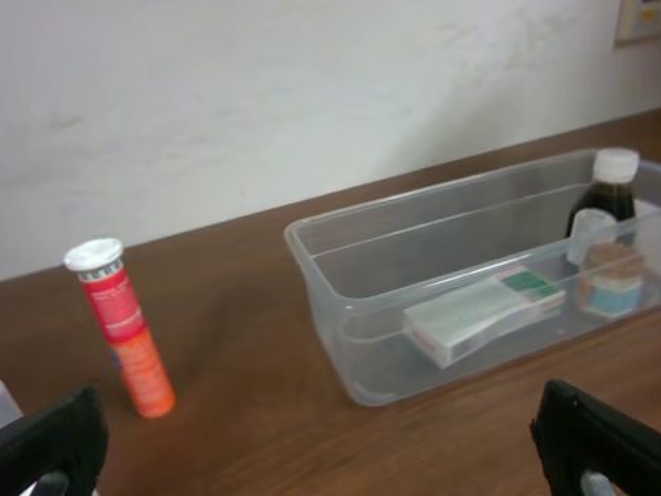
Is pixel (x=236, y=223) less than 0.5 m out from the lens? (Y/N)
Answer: N.
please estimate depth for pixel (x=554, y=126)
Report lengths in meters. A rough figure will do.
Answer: 0.82
